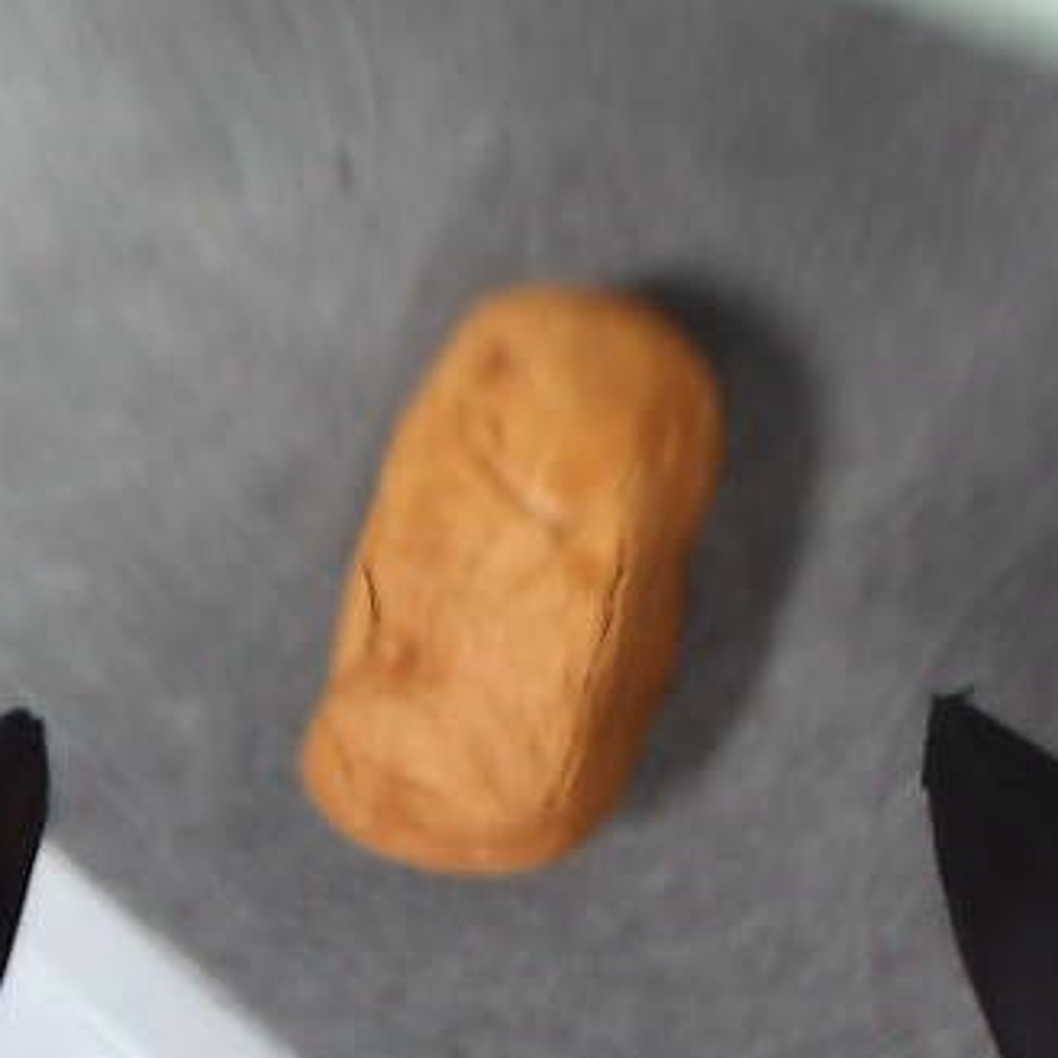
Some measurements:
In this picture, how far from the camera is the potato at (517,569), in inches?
8 in, roughly.
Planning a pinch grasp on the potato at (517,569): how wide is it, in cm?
Just about 5 cm.
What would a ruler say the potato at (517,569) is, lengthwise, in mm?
Roughly 89 mm.
